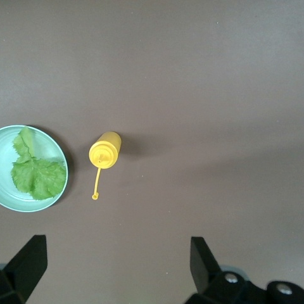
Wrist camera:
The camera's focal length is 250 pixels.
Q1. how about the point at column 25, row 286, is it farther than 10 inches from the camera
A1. No.

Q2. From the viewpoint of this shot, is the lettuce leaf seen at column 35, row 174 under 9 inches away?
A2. No.

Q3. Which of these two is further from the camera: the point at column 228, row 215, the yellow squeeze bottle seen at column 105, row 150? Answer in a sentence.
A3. It would be the point at column 228, row 215.

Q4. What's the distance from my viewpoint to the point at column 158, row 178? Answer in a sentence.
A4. That's 22.3 inches.

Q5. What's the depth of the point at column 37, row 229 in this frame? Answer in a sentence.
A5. It's about 22.7 inches away.

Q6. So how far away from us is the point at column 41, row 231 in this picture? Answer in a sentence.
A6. The camera is 22.8 inches from the point at column 41, row 231.

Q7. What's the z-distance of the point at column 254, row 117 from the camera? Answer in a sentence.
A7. It's 21.5 inches away.

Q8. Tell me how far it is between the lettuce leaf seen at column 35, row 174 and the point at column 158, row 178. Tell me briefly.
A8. ~10.9 inches

